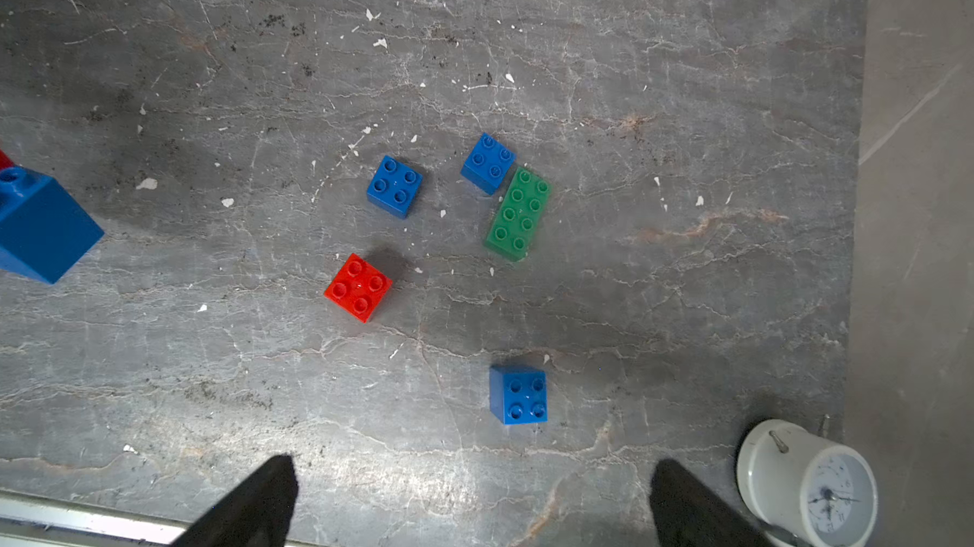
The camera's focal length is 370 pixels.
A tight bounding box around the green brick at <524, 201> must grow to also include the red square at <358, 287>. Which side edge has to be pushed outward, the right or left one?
Left
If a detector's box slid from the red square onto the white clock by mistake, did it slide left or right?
Right
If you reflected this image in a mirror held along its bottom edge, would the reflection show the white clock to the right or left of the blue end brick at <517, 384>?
Right
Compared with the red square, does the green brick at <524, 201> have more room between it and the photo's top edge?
No
